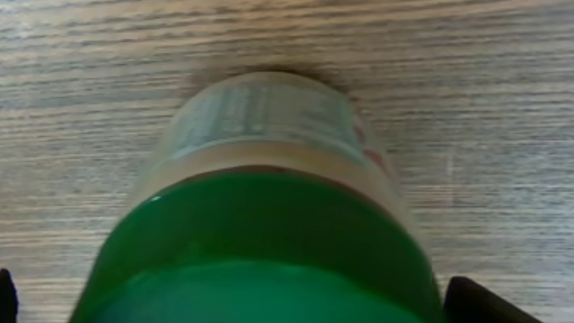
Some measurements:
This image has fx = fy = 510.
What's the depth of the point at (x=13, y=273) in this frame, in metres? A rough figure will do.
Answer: 0.18
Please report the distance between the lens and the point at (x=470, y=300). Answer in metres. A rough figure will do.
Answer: 0.09
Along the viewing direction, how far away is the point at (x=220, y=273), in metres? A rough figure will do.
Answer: 0.07
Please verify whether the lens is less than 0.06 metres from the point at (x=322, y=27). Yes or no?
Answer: no
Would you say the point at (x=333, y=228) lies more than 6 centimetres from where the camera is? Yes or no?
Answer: yes
